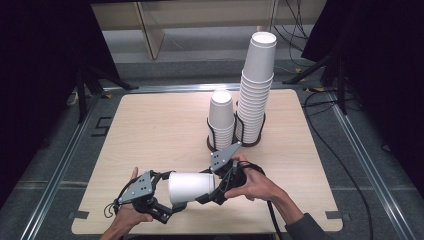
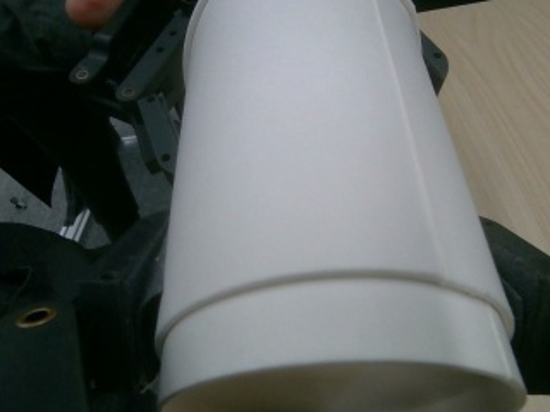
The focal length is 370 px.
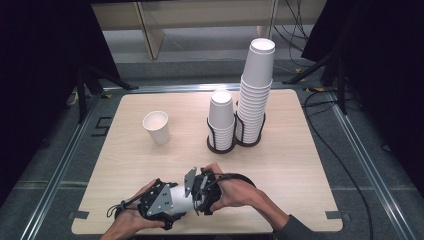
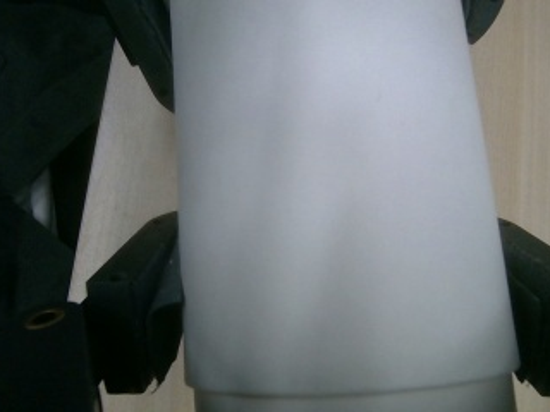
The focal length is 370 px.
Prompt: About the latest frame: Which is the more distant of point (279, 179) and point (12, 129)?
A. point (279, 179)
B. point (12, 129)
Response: B.

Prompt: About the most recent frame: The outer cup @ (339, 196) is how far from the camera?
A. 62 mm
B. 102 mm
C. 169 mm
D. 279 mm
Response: A.

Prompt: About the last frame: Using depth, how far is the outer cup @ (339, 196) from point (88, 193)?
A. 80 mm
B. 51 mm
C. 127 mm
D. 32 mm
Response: C.

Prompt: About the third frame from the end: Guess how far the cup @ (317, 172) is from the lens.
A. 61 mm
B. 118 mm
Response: A.

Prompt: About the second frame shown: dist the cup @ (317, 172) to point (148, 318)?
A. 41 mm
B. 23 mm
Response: A.

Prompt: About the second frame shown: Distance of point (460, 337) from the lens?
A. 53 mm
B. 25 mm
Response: A.

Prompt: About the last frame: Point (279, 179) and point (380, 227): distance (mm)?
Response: 19 mm.

